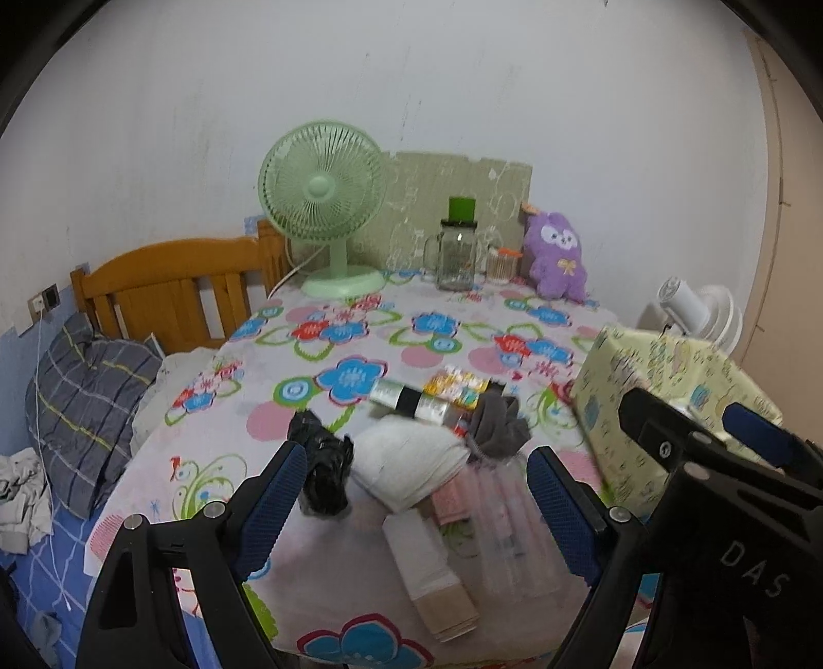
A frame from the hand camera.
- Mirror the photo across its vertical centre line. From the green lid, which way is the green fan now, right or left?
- right
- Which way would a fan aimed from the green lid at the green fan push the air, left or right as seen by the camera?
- left
